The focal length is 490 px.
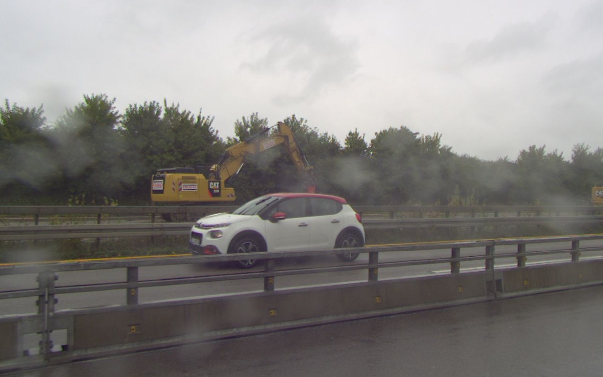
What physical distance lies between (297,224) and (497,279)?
424 centimetres

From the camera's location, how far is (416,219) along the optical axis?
54.3 feet

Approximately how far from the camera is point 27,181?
106 feet

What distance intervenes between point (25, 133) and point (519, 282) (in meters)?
34.0

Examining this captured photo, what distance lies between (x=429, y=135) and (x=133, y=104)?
31.1 m

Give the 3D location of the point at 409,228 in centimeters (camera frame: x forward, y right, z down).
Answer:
(1730, 380, 137)

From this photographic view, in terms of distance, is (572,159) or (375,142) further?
(572,159)

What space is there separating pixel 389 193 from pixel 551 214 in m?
27.1

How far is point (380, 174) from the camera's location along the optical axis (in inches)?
1915

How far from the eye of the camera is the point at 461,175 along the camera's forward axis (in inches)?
2131

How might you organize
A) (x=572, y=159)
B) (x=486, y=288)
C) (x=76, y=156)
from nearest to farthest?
1. (x=486, y=288)
2. (x=76, y=156)
3. (x=572, y=159)

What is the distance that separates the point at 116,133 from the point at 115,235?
25.1 meters

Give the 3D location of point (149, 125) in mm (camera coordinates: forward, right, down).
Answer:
(37549, -11736, -4660)

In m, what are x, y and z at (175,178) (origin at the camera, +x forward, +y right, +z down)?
(24.35, -6.31, -0.47)

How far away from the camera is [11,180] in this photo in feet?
105

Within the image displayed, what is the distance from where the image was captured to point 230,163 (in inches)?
1104

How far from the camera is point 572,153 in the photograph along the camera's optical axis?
67925 millimetres

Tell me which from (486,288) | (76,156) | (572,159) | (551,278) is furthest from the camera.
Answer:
(572,159)

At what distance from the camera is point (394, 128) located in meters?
50.2

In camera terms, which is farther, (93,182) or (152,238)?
(93,182)

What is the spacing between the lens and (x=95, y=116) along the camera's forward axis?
34648mm

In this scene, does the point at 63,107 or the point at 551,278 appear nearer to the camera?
the point at 551,278

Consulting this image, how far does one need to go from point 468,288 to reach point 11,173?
33057 mm
